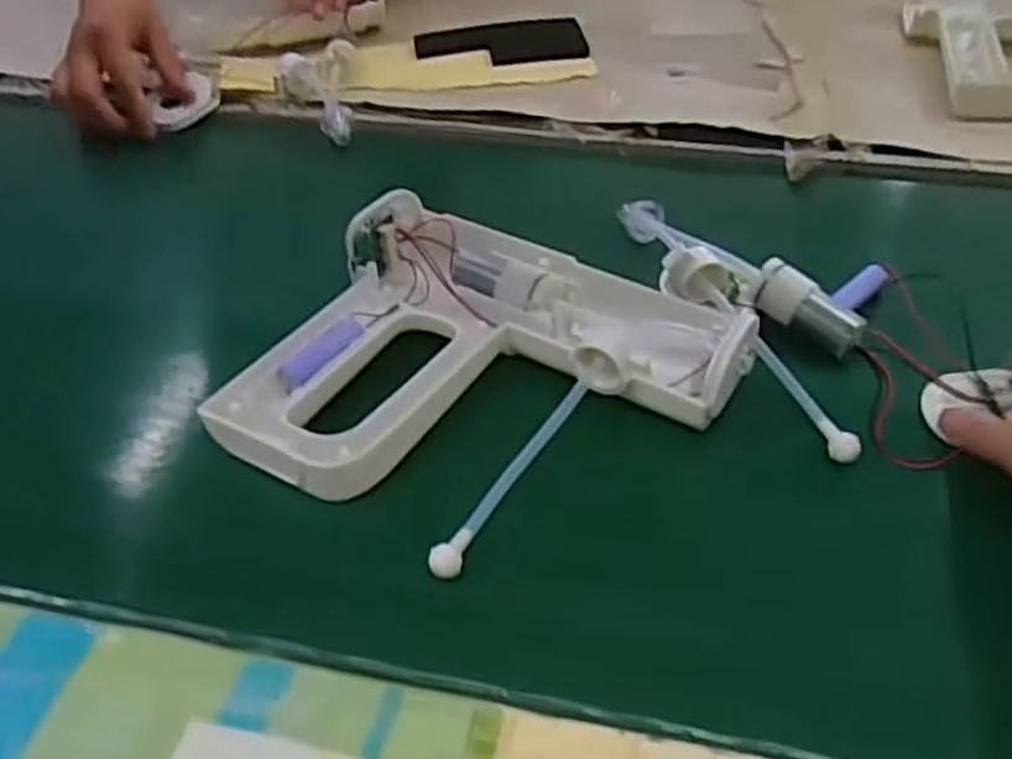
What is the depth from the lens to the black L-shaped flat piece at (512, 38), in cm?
71.8
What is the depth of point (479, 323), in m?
0.397
